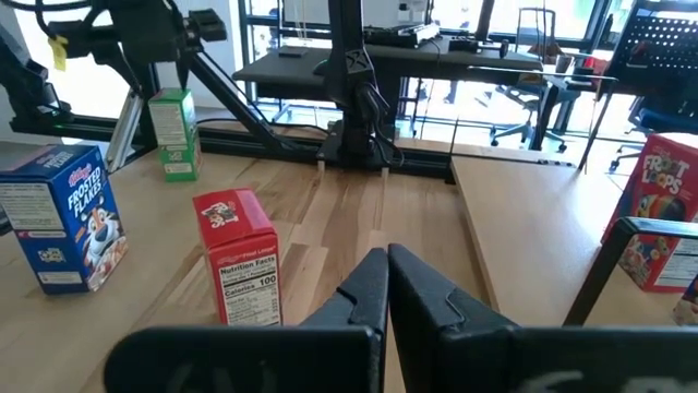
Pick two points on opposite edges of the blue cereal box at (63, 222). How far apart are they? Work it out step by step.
Real size ≈ 13.2 cm
Endpoints: (41, 148), (84, 292)
Apparent size = √((84 - 41)² + (292 - 148)²) = 150 px
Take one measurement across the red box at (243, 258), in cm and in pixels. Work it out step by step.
Real size ≈ 4.3 cm
Endpoints: (209, 266), (278, 251)
Apparent size = √((278 - 209)² + (266 - 251)²) = 71 px
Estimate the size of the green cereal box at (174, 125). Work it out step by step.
Real size ≈ 13.1 cm
Endpoints: (168, 89), (185, 180)
Apparent size = √((185 - 168)² + (180 - 89)²) = 93 px
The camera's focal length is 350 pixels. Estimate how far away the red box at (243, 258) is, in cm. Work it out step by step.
Depth = focal length × real size / apparent size = 350 × 4.3 / 71 = 21.2 cm
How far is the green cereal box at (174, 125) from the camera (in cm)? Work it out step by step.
Depth = focal length × real size / apparent size = 350 × 13.1 / 93 = 49.3 cm
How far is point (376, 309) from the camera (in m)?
0.07
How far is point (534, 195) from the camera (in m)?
0.46
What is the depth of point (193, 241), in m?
0.40
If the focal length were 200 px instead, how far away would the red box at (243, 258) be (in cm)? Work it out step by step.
Depth = focal length × real size / apparent size = 200 × 4.3 / 71 = 12.1 cm
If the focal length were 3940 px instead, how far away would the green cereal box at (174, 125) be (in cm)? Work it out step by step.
Depth = focal length × real size / apparent size = 3940 × 13.1 / 93 = 555.0 cm
